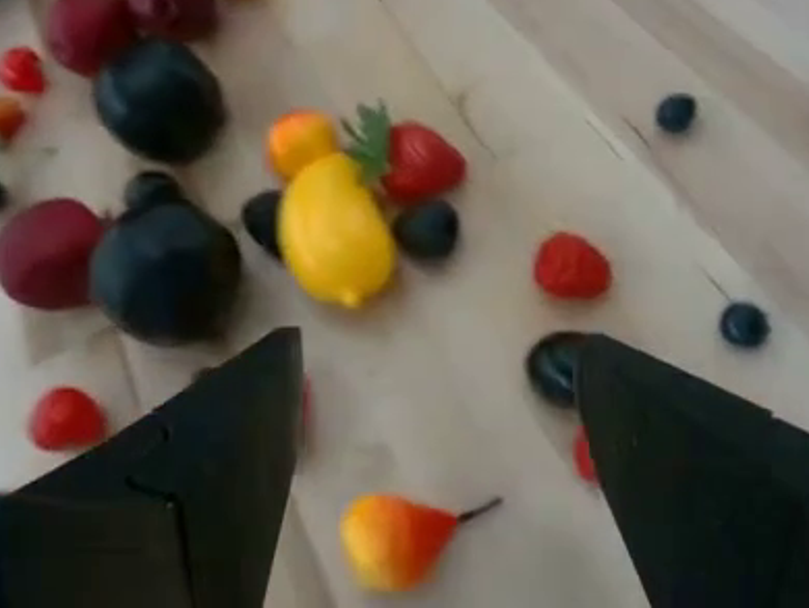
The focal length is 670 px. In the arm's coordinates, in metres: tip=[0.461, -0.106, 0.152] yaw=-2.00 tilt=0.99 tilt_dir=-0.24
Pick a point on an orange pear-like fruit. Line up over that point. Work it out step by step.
Orange pear-like fruit: pixel (395, 536)
Where the gripper would land: (521, 525)
Gap right in the image ≈ -0.035 m
Gap up in the image ≈ -0.005 m
Image right, in the arm's axes = (cos(yaw), sin(yaw)) = (cos(-2.00), sin(-2.00)) = (-0.416, -0.909)
Image up, in the arm's axes = (-sin(yaw), cos(yaw)) = (0.909, -0.416)
Move = gap right * image right + gap up * image up = -0.035 * (-0.416, -0.909) + (-0.005) * (0.909, -0.416) = (0.010, 0.034) m
New position = tip + move = (0.461, -0.106) + (0.010, 0.034) = (0.471, -0.072) m
Distance to move = sqrt(0.010^2 + 0.034^2) = 0.035 m
Already lined up (within 0.02 m)? 0.035 >= 0.02, so no
